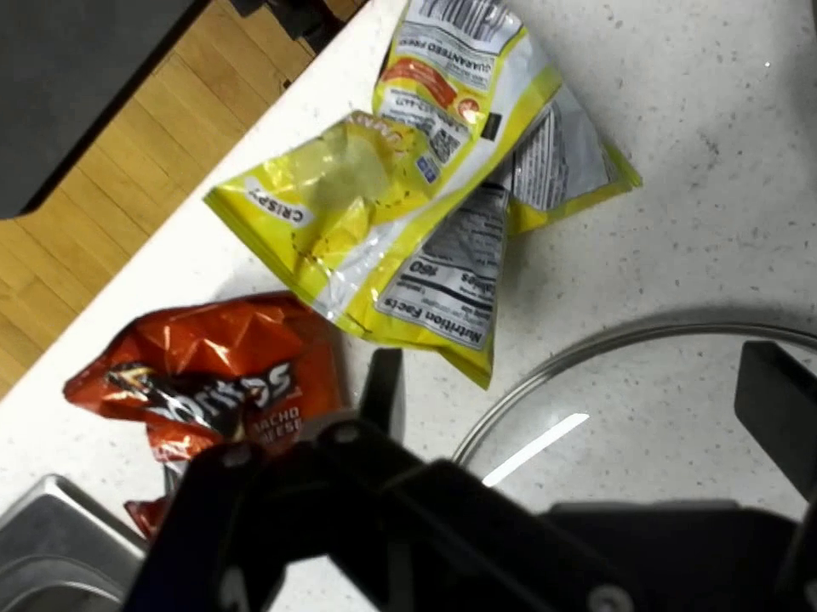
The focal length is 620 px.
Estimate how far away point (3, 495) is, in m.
0.344
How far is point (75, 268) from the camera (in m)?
1.246
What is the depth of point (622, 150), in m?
0.274
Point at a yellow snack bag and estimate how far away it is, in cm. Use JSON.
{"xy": [415, 204], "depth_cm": 22.7}
